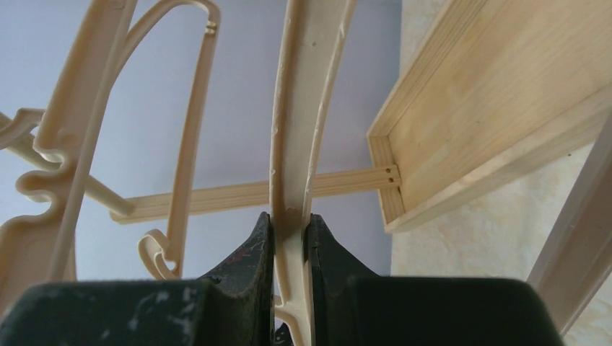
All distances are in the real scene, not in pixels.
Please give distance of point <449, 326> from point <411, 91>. 585mm
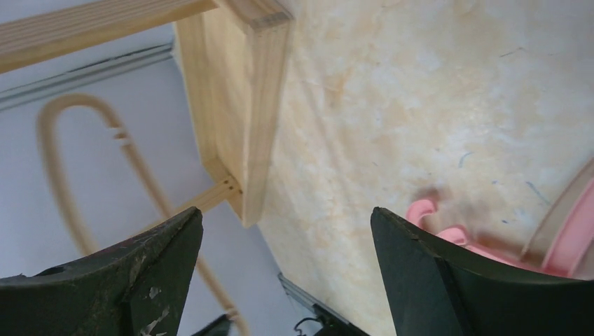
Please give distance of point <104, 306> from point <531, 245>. 273mm
